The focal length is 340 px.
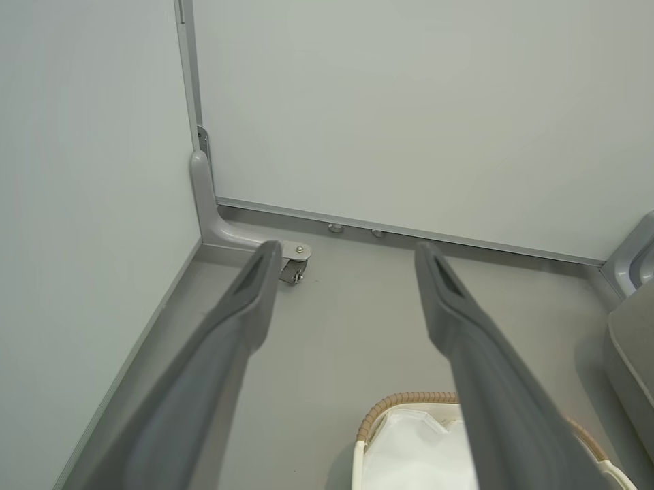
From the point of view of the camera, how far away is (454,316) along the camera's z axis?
77 mm

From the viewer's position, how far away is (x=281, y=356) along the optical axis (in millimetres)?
562

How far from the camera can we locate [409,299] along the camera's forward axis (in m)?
0.687

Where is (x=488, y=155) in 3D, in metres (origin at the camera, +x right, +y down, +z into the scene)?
(0.307, -0.170, 0.604)

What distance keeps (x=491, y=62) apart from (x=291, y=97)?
13.03 inches

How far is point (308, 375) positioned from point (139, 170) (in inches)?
15.32

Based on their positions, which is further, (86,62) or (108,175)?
(108,175)

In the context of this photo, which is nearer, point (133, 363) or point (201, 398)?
point (201, 398)

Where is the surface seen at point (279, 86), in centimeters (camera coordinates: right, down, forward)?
(-8.0, -27.2, 55.4)

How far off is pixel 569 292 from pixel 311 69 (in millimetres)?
769

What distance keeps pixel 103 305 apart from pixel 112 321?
31mm

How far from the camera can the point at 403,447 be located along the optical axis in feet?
1.304

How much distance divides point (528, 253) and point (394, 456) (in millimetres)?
582

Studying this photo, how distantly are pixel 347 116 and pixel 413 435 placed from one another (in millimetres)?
501

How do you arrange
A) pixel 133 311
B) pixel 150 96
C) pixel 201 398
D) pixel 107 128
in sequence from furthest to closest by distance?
pixel 133 311 > pixel 150 96 > pixel 107 128 > pixel 201 398

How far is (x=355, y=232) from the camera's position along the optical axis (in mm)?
827

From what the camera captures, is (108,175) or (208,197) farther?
(208,197)

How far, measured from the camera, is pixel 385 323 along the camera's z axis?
2.085 feet

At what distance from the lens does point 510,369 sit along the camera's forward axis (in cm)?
6.4

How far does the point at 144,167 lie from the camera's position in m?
0.397

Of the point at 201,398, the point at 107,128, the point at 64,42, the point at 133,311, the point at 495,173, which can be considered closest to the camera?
the point at 201,398

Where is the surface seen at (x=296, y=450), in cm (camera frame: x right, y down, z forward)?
(-4.1, 28.6, 46.3)

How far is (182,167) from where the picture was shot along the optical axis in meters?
0.495
